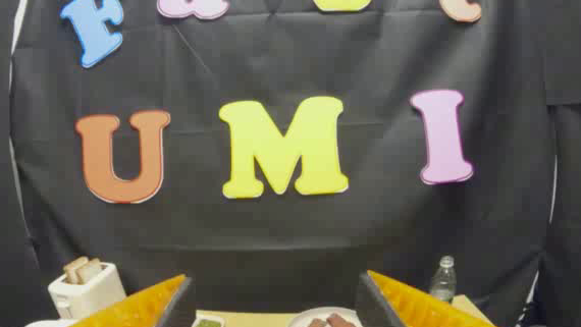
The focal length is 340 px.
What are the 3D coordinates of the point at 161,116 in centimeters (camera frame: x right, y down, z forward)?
(-38.1, -15.6, 91.3)

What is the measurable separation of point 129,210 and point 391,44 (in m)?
1.02

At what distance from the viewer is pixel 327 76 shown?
0.97m

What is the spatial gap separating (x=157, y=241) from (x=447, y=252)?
2.977 ft

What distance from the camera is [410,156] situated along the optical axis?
0.94 m

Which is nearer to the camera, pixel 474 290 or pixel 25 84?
pixel 25 84

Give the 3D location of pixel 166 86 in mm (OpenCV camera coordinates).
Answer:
(-370, -262, 911)

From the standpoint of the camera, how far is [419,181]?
93.4 cm

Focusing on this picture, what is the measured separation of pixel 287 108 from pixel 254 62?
191mm

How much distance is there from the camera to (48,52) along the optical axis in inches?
30.47

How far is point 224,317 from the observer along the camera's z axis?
817mm

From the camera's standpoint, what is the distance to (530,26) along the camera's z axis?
2.937 feet

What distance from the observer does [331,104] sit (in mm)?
964

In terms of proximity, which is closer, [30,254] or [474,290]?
[30,254]

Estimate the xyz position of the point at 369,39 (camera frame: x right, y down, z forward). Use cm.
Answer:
(25.9, -44.9, 96.7)

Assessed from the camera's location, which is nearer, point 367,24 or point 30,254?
point 30,254

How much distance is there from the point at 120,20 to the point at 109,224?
29.61 inches

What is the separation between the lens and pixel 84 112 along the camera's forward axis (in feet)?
2.81

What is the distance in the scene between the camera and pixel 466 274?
931 millimetres

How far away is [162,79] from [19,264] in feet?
2.65

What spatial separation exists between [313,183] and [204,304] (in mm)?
547
